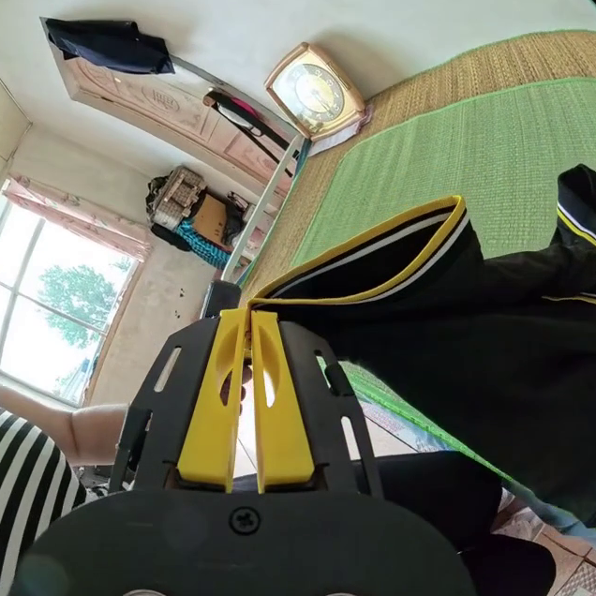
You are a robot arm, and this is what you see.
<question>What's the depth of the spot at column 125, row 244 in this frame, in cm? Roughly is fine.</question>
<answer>Roughly 315 centimeters.</answer>
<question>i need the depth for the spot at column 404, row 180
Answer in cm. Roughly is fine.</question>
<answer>Roughly 80 centimeters.</answer>
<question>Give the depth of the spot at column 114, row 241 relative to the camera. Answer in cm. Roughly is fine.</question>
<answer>Roughly 307 centimeters.</answer>
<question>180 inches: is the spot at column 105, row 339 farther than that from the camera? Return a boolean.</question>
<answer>False</answer>
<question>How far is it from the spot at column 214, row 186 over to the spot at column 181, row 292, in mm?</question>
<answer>Roughly 1659 millimeters.</answer>
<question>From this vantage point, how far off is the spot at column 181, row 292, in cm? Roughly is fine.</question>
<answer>Roughly 369 centimeters.</answer>
